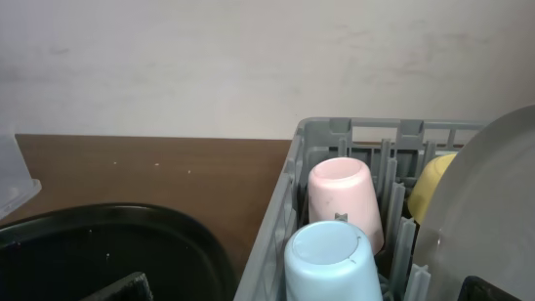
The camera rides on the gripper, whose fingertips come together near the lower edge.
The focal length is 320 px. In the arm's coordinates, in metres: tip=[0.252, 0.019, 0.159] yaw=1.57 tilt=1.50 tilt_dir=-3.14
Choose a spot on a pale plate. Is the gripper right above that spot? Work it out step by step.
Pale plate: at (518, 229)
Spot straight below the gripper: below the picture
Error right in the picture ~ 0.140 m
Error up in the picture ~ 0.096 m
Picture right, in the arm's axes = (cos(yaw), sin(yaw)) = (cos(1.57), sin(1.57)) = (0.001, 1.000)
Picture up, in the arm's axes = (-sin(yaw), cos(yaw)) = (-1.000, 0.001)
Move = error right * picture right + error up * picture up = 0.140 * (0.001, 1.000) + 0.096 * (-1.000, 0.001) = (-0.096, 0.140) m
Target = tip + move = (0.252, 0.019) + (-0.096, 0.140) = (0.156, 0.159) m
Distance to move = sqrt((-0.096)**2 + 0.140**2) = 0.170 m
Lined up (within 0.02 m)? 0.170 >= 0.02, so no
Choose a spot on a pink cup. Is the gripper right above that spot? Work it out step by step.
Pink cup: at (340, 189)
Spot straight below the gripper: below the picture
Error right in the picture ~ 0.032 m
Error up in the picture ~ 0.169 m
Picture right, in the arm's axes = (cos(yaw), sin(yaw)) = (cos(1.57), sin(1.57)) = (0.001, 1.000)
Picture up, in the arm's axes = (-sin(yaw), cos(yaw)) = (-1.000, 0.001)
Move = error right * picture right + error up * picture up = 0.032 * (0.001, 1.000) + 0.169 * (-1.000, 0.001) = (-0.169, 0.032) m
Target = tip + move = (0.252, 0.019) + (-0.169, 0.032) = (0.083, 0.051) m
Distance to move = sqrt((-0.169)**2 + 0.032**2) = 0.172 m
Lined up (within 0.02 m)? 0.172 >= 0.02, so no
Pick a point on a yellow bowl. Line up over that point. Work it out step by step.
Yellow bowl: at (418, 200)
Spot straight below the gripper: below the picture
Error right in the picture ~ 0.116 m
Error up in the picture ~ 0.204 m
Picture right, in the arm's axes = (cos(yaw), sin(yaw)) = (cos(1.57), sin(1.57)) = (0.001, 1.000)
Picture up, in the arm's axes = (-sin(yaw), cos(yaw)) = (-1.000, 0.001)
Move = error right * picture right + error up * picture up = 0.116 * (0.001, 1.000) + 0.204 * (-1.000, 0.001) = (-0.204, 0.116) m
Target = tip + move = (0.252, 0.019) + (-0.204, 0.116) = (0.048, 0.135) m
Distance to move = sqrt((-0.204)**2 + 0.116**2) = 0.235 m
Lined up to begin with (within 0.02 m)? 0.235 >= 0.02, so no
